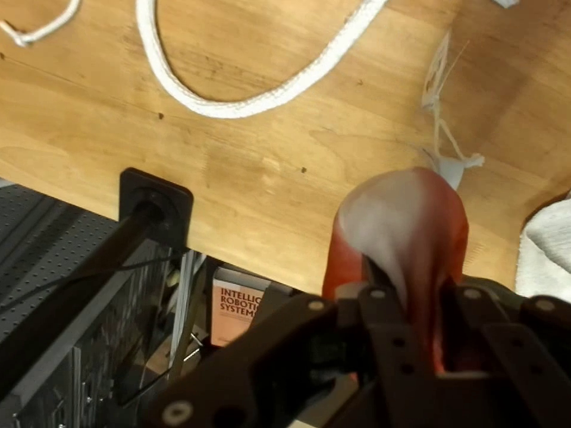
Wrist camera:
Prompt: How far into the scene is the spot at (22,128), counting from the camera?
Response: Approximately 46 centimetres

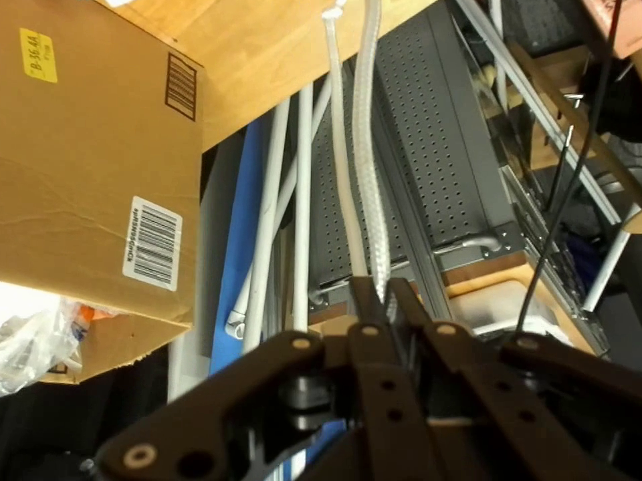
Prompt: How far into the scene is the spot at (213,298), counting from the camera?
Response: Approximately 136 centimetres

